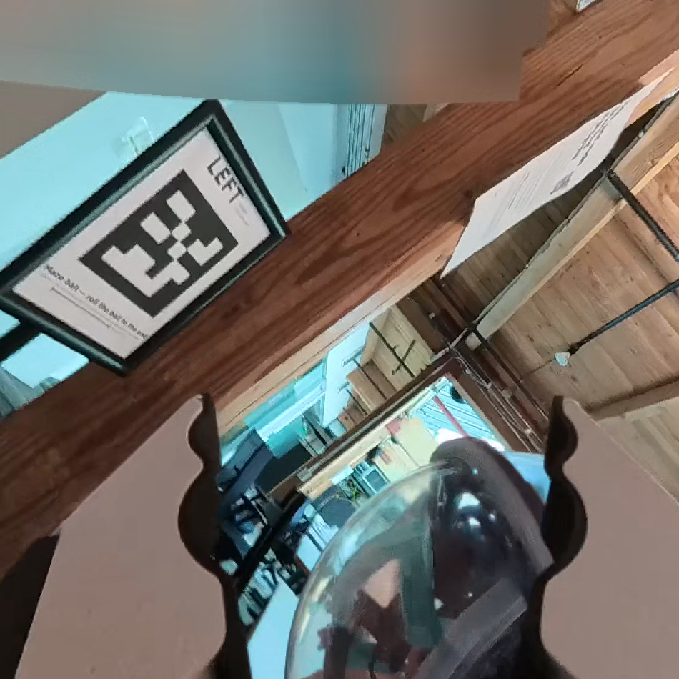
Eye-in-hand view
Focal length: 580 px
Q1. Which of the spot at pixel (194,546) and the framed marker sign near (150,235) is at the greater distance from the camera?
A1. framed marker sign near (150,235)

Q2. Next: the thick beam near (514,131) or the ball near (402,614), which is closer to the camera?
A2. ball

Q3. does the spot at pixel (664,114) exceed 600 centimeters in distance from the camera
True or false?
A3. False.

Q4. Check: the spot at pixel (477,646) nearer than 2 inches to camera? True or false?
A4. False.

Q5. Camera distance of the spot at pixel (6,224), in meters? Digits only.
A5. 3.250

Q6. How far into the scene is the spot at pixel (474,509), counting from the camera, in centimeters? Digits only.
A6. 13.8

